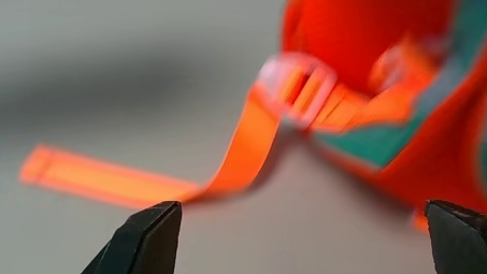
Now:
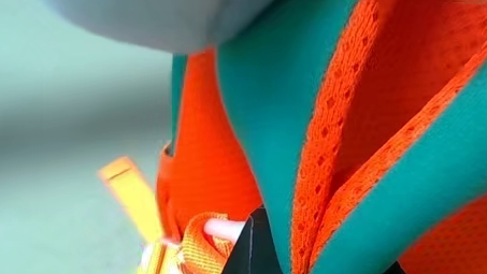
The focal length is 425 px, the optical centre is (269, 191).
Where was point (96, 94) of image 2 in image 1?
[19, 49]
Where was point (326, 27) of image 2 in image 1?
out of view
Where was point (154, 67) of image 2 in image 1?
[85, 17]
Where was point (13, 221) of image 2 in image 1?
out of view
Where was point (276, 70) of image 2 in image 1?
out of view
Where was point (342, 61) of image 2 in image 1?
out of view
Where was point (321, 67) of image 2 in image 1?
out of view
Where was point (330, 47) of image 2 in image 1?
out of view
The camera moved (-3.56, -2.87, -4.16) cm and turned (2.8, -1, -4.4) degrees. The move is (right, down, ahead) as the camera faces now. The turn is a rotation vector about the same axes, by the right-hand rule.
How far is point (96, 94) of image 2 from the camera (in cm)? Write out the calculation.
Same point in image 1: (19, 49)
Lens distortion: small
With the camera's turn undone = (19, 49) rotated by (-2.8, 1, 4.4) degrees = (43, 55)
Parallax in x = 43 - 96 = -53 px
Pixels from centre = 43 - 269 = -226 px
Depth = (focal length × move right - pixels from centre × move ahead) / parallax = (425 × (-3.56) - (-226) × (-4.16)) / (-53) = (-1513 - 940.16) / (-53) = -2453.16 / (-53) = 46.3 cm
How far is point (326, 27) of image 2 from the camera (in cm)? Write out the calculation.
Same point in image 1: out of view, so can't triangulate
Estimated depth ≈ 7.7 cm
